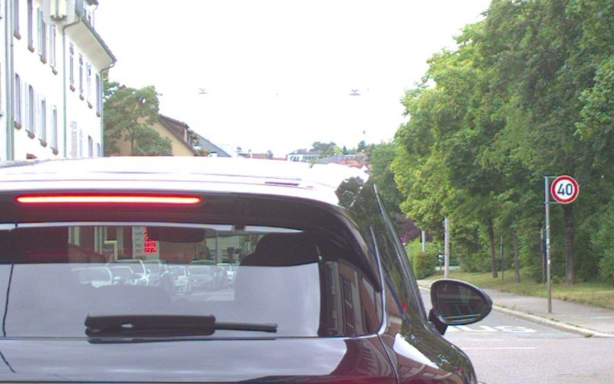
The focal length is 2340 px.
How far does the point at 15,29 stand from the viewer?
245ft

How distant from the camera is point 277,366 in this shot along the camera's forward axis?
17.4ft

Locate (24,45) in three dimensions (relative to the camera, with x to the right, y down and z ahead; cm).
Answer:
(-923, -477, 7692)

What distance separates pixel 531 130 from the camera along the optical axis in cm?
6190

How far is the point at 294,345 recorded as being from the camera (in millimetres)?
5372

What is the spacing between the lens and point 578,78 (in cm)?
5547

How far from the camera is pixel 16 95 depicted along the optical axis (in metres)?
74.2

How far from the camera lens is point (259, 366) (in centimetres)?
535

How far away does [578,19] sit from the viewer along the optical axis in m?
53.7

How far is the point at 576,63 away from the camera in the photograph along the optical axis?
56.3m
